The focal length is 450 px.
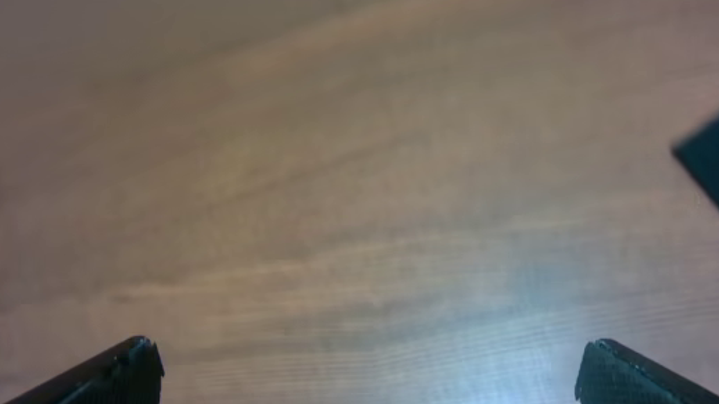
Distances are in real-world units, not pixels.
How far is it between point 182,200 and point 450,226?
0.302 metres

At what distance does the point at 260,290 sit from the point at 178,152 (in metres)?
0.249

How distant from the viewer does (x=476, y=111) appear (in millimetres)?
437

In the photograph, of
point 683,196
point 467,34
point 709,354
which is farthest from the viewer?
point 467,34

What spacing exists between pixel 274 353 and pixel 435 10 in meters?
0.436

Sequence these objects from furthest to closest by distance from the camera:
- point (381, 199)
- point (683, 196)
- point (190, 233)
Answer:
point (190, 233), point (381, 199), point (683, 196)

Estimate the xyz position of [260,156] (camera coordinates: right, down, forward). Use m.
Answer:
(-0.110, -0.051, 0.505)

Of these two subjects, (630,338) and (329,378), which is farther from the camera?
(329,378)

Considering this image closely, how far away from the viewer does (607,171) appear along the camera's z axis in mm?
356

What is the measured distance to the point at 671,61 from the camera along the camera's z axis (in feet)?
1.295

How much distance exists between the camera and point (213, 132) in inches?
21.93

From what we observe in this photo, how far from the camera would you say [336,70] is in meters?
0.548

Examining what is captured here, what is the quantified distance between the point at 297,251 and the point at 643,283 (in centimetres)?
27.3

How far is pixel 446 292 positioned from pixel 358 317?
0.071 m

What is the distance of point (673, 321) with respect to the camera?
282mm

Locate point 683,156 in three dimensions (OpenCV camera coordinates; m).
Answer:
(0.251, -0.035, 0.339)

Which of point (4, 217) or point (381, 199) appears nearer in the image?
point (381, 199)

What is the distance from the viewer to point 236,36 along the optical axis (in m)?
0.647

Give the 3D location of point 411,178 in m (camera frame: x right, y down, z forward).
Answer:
(0.049, -0.022, 0.418)

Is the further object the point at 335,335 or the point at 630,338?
the point at 335,335

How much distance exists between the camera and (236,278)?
16.47 inches

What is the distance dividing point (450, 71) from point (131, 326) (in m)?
0.408

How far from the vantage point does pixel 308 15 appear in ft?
2.038
